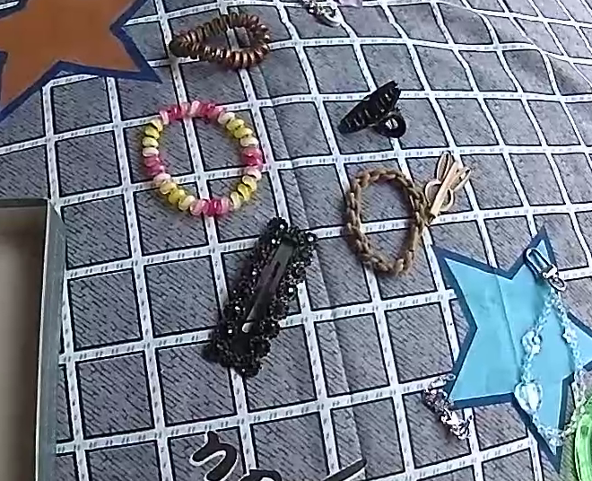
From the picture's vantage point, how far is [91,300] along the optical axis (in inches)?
10.17

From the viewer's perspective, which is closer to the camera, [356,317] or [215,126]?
[356,317]

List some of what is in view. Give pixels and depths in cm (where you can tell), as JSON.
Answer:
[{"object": "pink-yellow coil tie", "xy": [203, 170]}, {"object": "braided tan tie", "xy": [387, 232]}, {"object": "black beaded clip", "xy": [261, 300], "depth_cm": 27.0}, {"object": "table", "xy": [544, 147], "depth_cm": 35.4}]

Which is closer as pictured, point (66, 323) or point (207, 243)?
point (66, 323)

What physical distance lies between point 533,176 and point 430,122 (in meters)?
0.076

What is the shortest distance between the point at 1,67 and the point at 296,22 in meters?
0.192

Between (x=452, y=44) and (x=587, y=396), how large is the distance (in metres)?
0.246

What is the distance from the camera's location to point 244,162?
303 millimetres

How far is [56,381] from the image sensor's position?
0.238 m

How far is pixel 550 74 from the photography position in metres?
0.382

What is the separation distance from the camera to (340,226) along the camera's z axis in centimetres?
29.8

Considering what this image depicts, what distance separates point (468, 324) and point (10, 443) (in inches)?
9.60

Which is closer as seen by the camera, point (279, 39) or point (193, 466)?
point (193, 466)

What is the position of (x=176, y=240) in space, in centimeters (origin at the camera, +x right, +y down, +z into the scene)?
(-6.1, -0.1, 27.8)

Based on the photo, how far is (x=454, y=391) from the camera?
0.274 m

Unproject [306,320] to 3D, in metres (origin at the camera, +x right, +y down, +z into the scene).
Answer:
(0.005, 0.039, 0.273)

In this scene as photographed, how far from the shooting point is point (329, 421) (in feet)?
0.838

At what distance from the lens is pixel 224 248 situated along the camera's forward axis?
0.921 ft
